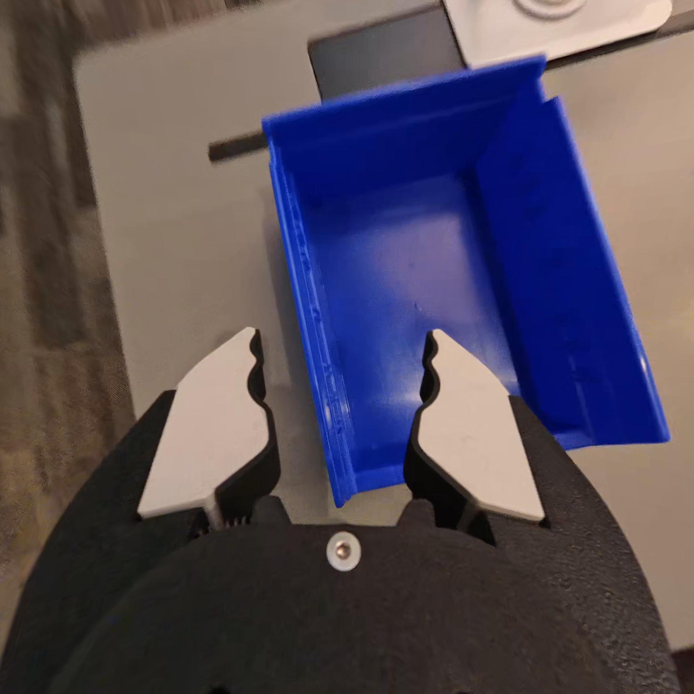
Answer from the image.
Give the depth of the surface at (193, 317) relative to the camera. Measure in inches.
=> 12.1 in
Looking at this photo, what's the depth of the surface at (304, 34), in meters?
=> 0.335 m
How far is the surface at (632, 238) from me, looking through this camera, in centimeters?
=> 29.6 cm
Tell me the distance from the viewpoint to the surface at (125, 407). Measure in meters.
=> 1.043 m
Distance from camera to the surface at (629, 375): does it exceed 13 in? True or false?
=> false
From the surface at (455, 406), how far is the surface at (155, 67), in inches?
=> 19.5 in
